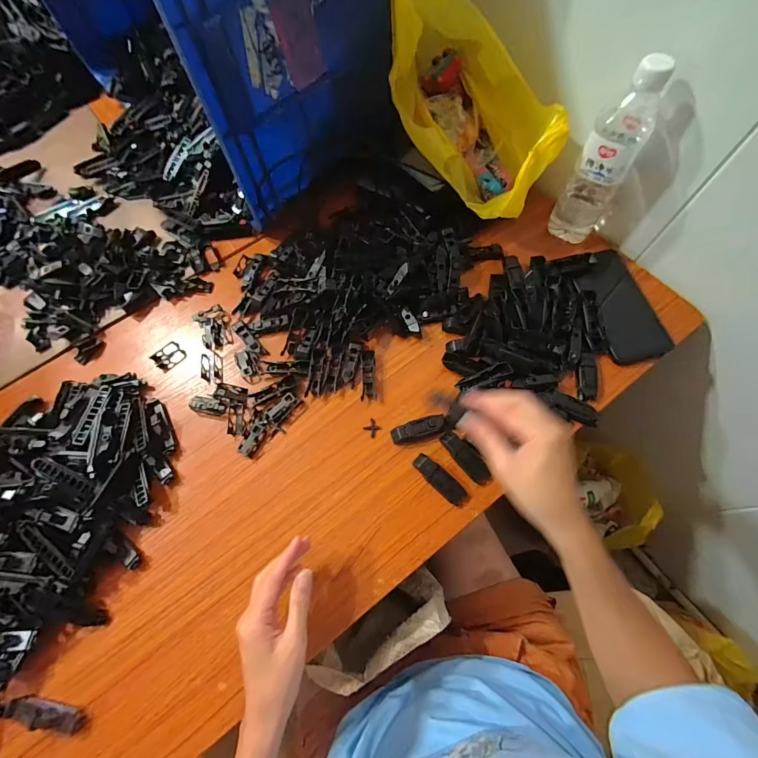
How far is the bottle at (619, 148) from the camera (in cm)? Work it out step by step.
Endpoints: (663, 52), (561, 240)
True size: about 25.6 cm
Apparent size = sqrt((663 - 561)^2 + (240 - 52)^2) = 214 px
Focal length: about 370 px
Depth = focal length * true size / apparent size = 370 * 25.6 / 214 = 44.3 cm
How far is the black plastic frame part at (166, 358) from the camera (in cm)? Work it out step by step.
Endpoints: (155, 366), (181, 347)
True size: about 4.3 cm
Apparent size = sqrt((181 - 155)^2 + (366 - 347)^2) = 32 px
Depth = focal length * true size / apparent size = 370 * 4.3 / 32 = 49.7 cm
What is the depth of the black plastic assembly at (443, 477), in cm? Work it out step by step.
Endpoints: (415, 458), (466, 502)
True size: about 7.6 cm
Apparent size = sqrt((466 - 415)^2 + (502 - 458)^2) = 67 px
Depth = focal length * true size / apparent size = 370 * 7.6 / 67 = 42.0 cm
